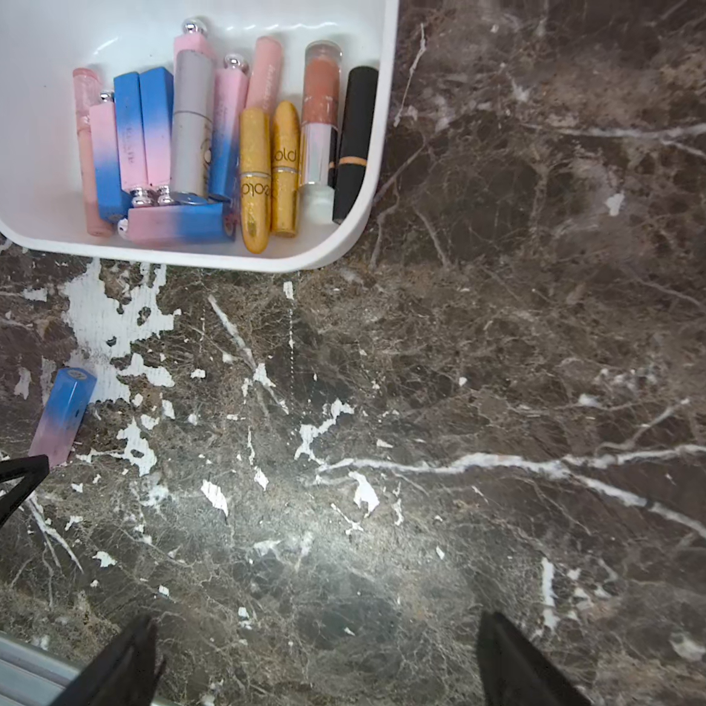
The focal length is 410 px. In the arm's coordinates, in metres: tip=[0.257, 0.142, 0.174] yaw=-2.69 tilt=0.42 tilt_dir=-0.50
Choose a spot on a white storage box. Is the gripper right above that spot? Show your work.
White storage box: pixel (43, 39)
Going straight down, the gripper lands at: (384, 414)
Error right in the image ≈ -0.227 m
Error up in the image ≈ 0.226 m
Image right, in the arm's axes = (cos(yaw), sin(yaw)) = (cos(-2.69), sin(-2.69)) = (-0.900, -0.436)
Image up, in the arm's axes = (-sin(yaw), cos(yaw)) = (0.436, -0.900)
Move = error right × image right + error up × image up = -0.227 × (-0.900, -0.436) + 0.226 × (0.436, -0.900) = (0.303, -0.104) m
Target = tip + move = (0.257, 0.142) + (0.303, -0.104) = (0.560, 0.038) m
Distance to move = √(0.303² + (-0.104)²) = 0.320 m
Lined up (within 0.02 m)? 0.320 ≥ 0.02, so no
